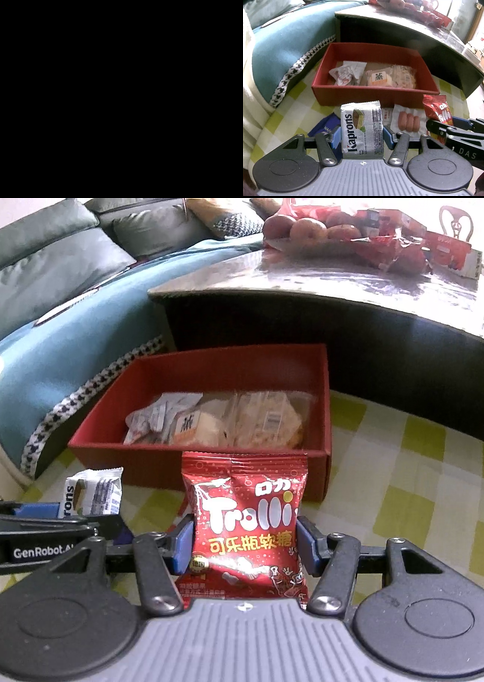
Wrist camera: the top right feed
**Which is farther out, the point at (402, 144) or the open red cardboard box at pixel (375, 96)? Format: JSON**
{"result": "open red cardboard box at pixel (375, 96)"}

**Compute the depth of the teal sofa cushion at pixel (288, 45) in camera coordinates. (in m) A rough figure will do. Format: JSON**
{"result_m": 0.20}

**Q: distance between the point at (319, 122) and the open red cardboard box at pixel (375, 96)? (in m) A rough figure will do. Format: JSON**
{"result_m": 0.13}

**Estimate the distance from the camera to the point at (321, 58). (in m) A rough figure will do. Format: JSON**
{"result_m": 0.35}

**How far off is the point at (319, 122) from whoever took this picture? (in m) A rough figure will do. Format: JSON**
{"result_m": 0.22}

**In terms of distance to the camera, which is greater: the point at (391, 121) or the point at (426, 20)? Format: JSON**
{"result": "point at (426, 20)"}

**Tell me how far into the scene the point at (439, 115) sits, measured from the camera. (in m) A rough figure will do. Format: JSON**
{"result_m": 0.15}

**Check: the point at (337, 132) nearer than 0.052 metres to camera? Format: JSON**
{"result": false}

